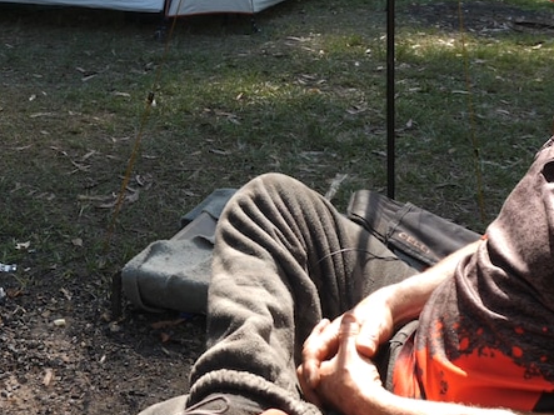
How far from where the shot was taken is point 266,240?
2342 millimetres

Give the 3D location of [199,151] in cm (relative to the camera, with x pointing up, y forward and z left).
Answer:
(30, 496, 42)

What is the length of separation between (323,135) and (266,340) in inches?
126

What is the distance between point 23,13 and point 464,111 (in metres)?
4.36

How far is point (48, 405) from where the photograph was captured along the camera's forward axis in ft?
9.23

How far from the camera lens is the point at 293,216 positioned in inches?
97.6

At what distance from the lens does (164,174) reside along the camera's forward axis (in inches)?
183

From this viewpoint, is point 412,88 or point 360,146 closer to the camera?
point 360,146

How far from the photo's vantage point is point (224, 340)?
6.78 feet

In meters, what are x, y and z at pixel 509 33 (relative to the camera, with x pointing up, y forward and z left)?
(1.55, 8.04, -2.07)

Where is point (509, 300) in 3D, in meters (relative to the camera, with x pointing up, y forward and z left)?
(-0.17, 1.73, -0.44)

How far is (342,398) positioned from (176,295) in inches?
51.3

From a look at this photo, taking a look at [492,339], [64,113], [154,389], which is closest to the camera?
[492,339]

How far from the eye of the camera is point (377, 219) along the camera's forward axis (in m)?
2.82

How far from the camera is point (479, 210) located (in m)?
4.31

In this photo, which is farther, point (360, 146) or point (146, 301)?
point (360, 146)

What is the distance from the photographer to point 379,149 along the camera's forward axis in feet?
16.6

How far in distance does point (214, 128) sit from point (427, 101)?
58.6 inches

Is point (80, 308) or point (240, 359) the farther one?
point (80, 308)

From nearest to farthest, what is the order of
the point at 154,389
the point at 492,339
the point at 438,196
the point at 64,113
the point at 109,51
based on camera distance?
the point at 492,339, the point at 154,389, the point at 438,196, the point at 64,113, the point at 109,51

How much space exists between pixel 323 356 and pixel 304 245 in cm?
40

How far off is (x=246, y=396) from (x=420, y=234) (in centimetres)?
107

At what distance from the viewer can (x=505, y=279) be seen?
1761 millimetres
